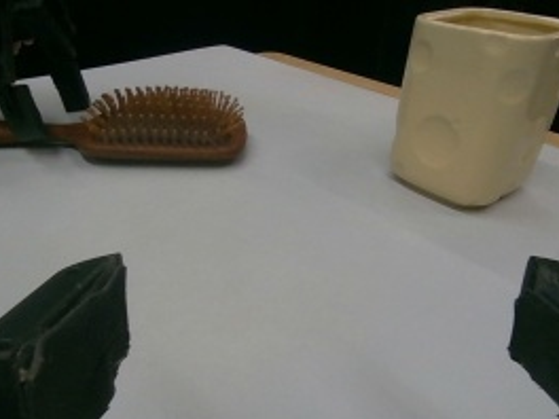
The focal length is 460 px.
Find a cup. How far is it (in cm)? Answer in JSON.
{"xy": [490, 56], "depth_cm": 25.1}
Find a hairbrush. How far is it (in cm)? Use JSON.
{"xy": [155, 123], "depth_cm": 35.0}
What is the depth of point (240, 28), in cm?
147.7
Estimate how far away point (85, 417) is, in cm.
7.5
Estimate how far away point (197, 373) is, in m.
0.195
